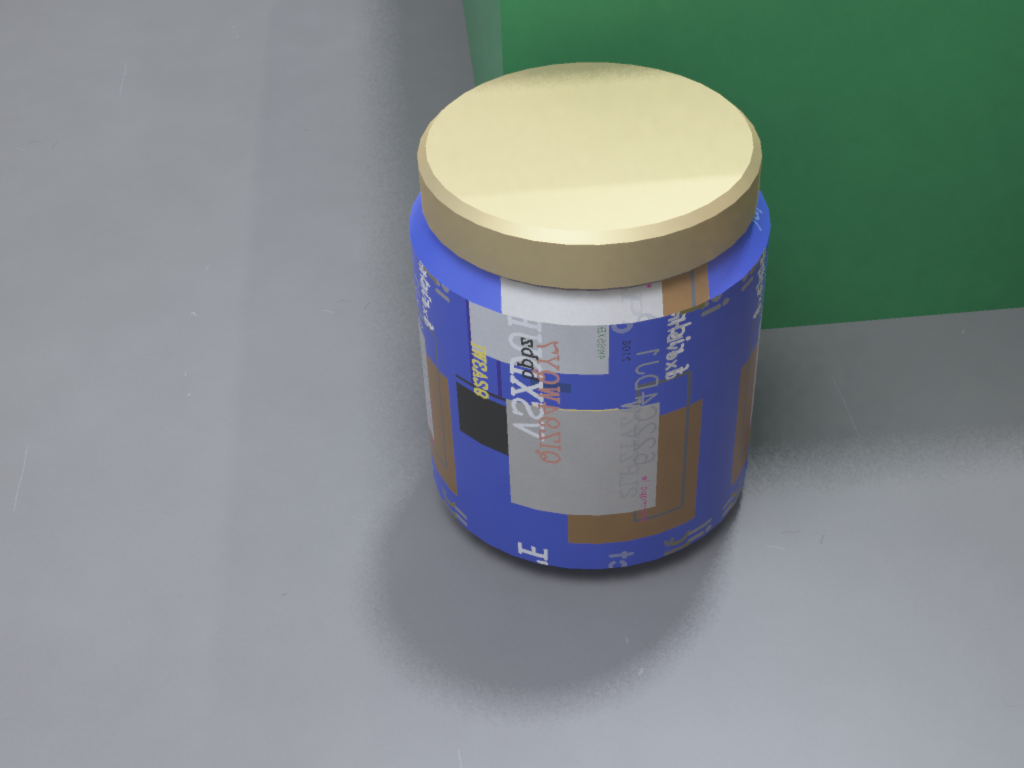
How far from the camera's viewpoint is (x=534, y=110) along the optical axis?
12.82 inches

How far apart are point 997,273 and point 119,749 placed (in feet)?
0.899

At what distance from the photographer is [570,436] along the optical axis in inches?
12.47

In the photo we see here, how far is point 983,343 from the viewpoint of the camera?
414mm

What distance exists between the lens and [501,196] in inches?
11.75

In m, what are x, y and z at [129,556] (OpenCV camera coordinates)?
(-0.097, 0.044, 0.361)

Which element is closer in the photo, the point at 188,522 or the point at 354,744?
the point at 354,744

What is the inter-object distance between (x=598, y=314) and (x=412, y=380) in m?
0.123

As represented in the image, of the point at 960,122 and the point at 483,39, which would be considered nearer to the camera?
the point at 960,122

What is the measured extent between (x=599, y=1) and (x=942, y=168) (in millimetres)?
110

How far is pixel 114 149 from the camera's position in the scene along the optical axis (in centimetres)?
51.6

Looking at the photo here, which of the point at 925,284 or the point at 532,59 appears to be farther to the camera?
the point at 925,284

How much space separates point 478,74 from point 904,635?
0.261 m

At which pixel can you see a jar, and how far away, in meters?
(589, 309), 0.297 meters

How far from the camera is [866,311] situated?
1.384ft

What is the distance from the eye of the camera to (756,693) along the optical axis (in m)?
0.322

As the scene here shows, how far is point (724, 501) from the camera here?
0.351 m

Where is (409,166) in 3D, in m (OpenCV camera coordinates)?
(-0.036, -0.076, 0.500)
